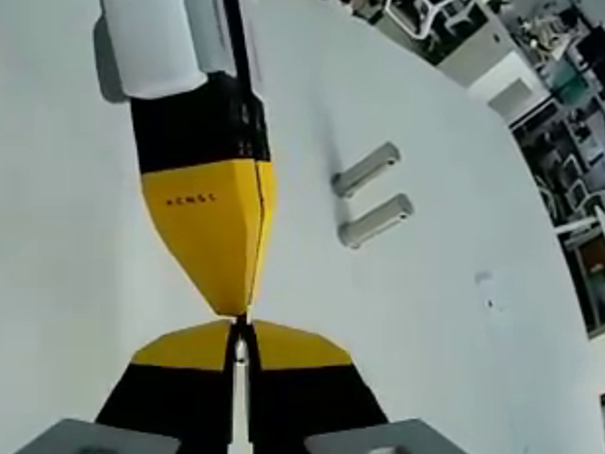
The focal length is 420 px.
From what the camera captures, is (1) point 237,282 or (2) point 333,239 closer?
(1) point 237,282

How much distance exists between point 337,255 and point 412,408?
0.152 metres

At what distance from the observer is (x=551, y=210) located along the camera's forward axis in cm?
391.3

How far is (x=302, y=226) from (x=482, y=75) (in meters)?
3.237

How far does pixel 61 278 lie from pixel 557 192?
4.881m

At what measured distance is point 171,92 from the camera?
0.088m

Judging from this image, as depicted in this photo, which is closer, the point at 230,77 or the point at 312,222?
the point at 230,77

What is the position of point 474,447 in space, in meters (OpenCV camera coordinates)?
(0.189, 0.238, 0.367)

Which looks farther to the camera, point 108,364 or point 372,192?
point 372,192

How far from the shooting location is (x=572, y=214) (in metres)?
3.826

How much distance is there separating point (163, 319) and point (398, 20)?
239.0 centimetres

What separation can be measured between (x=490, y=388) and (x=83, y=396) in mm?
425

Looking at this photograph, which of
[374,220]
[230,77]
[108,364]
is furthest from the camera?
[374,220]

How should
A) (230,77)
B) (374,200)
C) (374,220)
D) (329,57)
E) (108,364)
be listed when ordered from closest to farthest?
(230,77)
(108,364)
(374,220)
(374,200)
(329,57)

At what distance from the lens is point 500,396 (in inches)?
17.16

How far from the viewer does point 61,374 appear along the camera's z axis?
0.171 meters

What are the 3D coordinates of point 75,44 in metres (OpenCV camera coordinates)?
(-0.162, -0.129, 0.246)

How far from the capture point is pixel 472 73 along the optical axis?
3.021 m

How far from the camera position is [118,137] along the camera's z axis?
0.802ft

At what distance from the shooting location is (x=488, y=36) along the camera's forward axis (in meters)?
2.917

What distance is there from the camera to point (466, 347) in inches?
16.58

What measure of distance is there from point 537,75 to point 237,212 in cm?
397.1

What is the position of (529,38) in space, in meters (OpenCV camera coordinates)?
(2.519, -1.794, 3.618)
